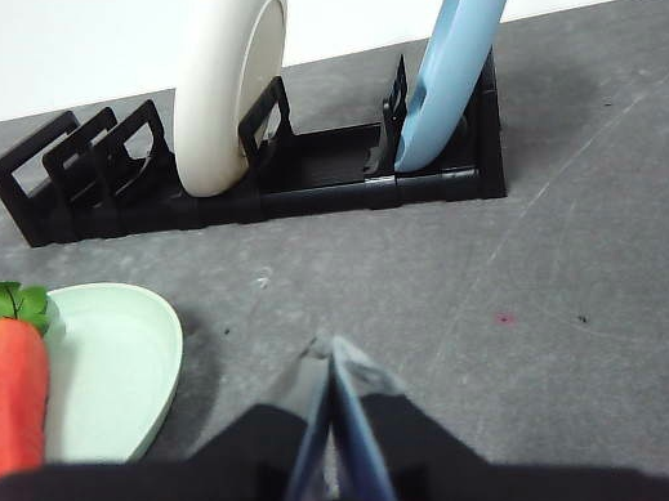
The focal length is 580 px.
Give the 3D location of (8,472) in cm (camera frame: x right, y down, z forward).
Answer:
(-14.8, 10.0, 26.6)

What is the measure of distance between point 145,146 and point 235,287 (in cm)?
27.8

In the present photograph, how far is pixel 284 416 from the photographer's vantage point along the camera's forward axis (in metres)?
0.09

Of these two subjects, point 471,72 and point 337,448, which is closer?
point 337,448

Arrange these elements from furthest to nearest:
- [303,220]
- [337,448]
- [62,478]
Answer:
[303,220], [337,448], [62,478]

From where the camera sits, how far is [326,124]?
0.58 meters

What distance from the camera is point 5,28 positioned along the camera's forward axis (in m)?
0.81

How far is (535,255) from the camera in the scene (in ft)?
1.10

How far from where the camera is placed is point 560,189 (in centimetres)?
38.4

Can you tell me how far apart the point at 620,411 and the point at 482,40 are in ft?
0.69

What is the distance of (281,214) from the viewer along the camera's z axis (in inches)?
17.57

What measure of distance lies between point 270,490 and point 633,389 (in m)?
0.23

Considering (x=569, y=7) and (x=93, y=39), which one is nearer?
(x=569, y=7)

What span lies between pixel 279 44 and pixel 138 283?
8.90 inches

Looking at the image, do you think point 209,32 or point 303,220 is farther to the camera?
point 303,220

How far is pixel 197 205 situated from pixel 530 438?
304 millimetres

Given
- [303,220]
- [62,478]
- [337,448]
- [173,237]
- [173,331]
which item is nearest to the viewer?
[62,478]

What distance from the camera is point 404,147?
15.72 inches

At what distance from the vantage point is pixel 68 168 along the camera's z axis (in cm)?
49.2

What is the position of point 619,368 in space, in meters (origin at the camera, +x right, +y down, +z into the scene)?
(0.126, 0.052, 0.259)

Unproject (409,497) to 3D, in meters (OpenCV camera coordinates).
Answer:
(0.008, 0.028, 0.067)

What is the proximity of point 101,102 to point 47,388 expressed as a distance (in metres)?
0.62

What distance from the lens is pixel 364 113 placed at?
1.888ft
